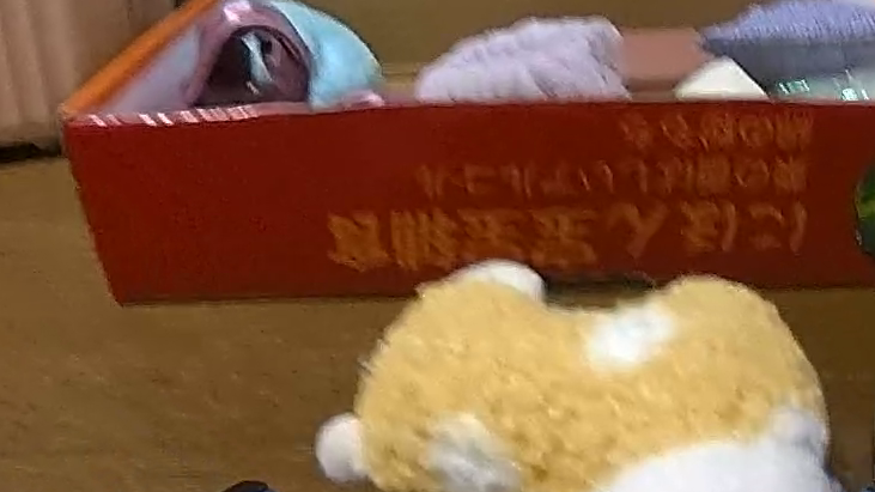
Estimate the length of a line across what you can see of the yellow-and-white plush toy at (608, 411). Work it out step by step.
Real size ≈ 10.1 cm
Opposite edges: (357, 392), (828, 428)
Apparent size = √((828 - 357)² + (428 - 392)²) = 472 px
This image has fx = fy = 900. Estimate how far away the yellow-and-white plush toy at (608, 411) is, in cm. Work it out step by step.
Depth = focal length × real size / apparent size = 900 × 10.1 / 472 = 19.3 cm
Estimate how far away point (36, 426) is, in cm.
23.4
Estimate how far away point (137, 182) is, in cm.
26.4
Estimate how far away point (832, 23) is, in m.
0.332
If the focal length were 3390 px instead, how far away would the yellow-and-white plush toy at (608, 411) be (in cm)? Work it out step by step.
Depth = focal length × real size / apparent size = 3390 × 10.1 / 472 = 72.5 cm
